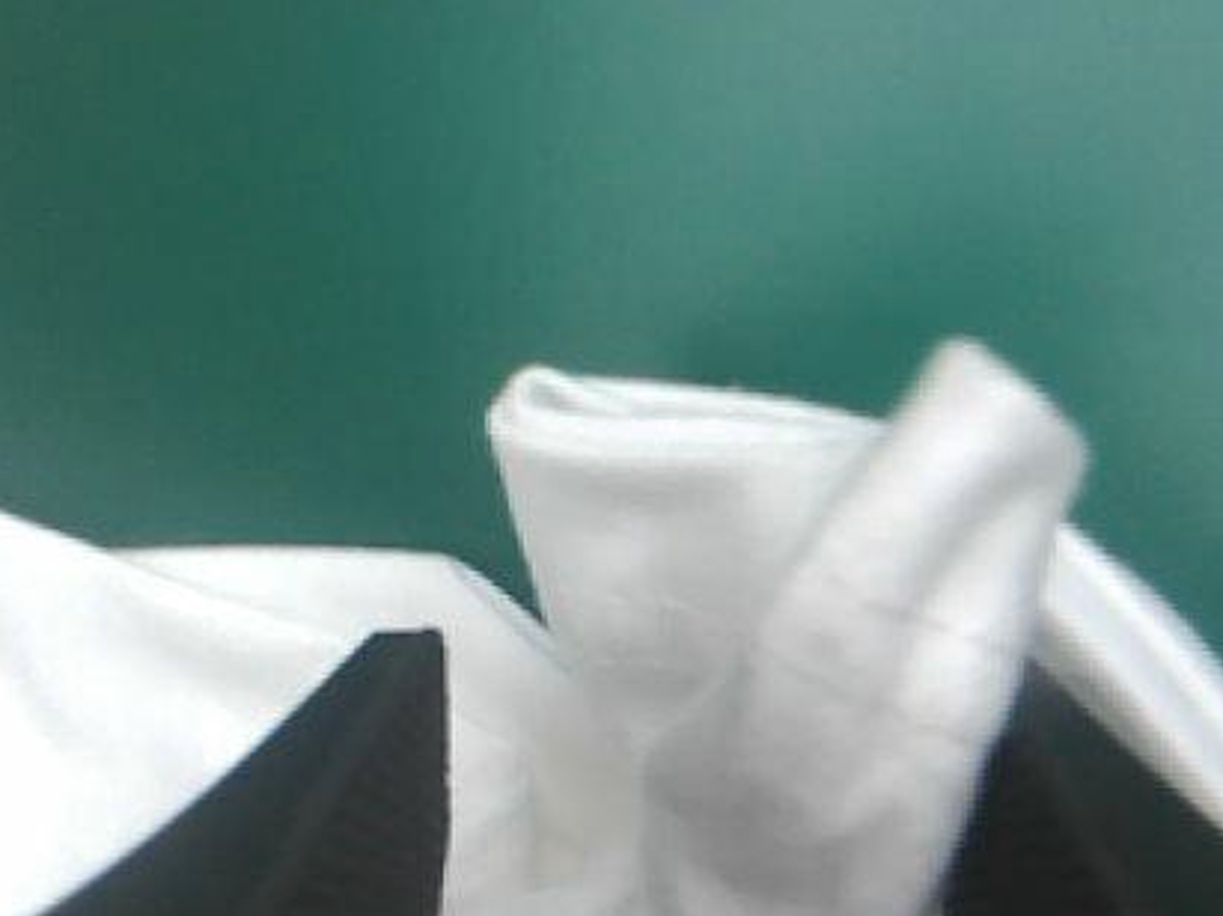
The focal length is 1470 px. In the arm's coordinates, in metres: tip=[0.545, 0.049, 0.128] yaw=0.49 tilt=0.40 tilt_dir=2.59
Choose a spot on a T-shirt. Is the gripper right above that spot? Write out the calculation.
T-shirt: pixel (739, 515)
Spot straight below the gripper: (691, 739)
Error right in the image ≈ 0.003 m
Error up in the image ≈ 0.018 m
Image right, in the arm's axes = (cos(yaw), sin(yaw)) = (cos(0.49), sin(0.49)) = (0.882, 0.471)
Image up, in the arm's axes = (-sin(yaw), cos(yaw)) = (-0.471, 0.882)
Move = error right × image right + error up × image up = 0.003 × (0.882, 0.471) + 0.018 × (-0.471, 0.882) = (-0.006, 0.017) m
Target = tip + move = (0.545, 0.049) + (-0.006, 0.017) = (0.539, 0.066) m
Distance to move = √((-0.006)² + 0.017²) = 0.018 m
Lined up (within 0.02 m)? 0.018 < 0.02, so yes
